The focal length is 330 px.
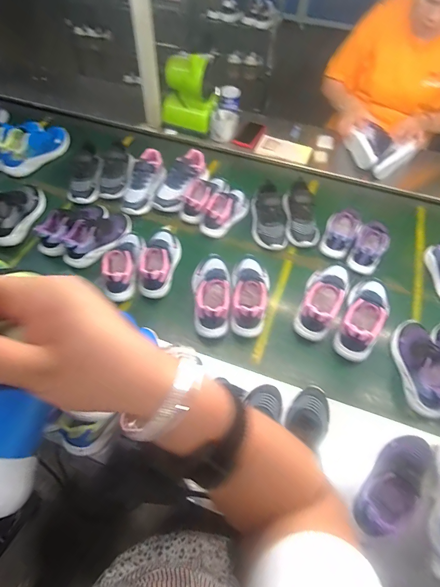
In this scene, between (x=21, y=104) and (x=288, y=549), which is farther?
(x=21, y=104)

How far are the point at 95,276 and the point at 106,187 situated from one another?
0.32 metres

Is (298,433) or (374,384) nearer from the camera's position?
(298,433)

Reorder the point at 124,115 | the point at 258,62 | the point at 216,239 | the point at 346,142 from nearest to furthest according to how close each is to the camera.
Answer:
the point at 216,239 → the point at 346,142 → the point at 124,115 → the point at 258,62

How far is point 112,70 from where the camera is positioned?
6.415 ft

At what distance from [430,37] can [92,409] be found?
1336 millimetres

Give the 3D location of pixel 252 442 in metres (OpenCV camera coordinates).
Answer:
(0.022, 0.101, 0.228)

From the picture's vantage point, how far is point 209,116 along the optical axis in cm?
115.5

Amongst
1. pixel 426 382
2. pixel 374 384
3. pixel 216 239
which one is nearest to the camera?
pixel 426 382

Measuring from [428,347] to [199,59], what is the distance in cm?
102.9

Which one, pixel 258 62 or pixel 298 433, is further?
pixel 258 62

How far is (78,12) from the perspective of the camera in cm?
172.4

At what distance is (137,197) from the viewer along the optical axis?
1015 mm

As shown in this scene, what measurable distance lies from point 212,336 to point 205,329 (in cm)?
2.6

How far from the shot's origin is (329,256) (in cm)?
93.1

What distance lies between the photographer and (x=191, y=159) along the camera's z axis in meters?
1.03

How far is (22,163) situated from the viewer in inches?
43.07

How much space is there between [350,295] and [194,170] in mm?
590

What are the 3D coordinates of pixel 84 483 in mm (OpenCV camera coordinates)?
(-480, 671, 1179)

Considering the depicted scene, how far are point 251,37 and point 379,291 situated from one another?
6.482 ft

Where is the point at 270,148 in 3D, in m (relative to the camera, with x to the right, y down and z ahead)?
(0.176, -0.509, 1.170)

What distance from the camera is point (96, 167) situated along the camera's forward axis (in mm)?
1040

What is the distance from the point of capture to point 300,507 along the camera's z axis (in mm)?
247
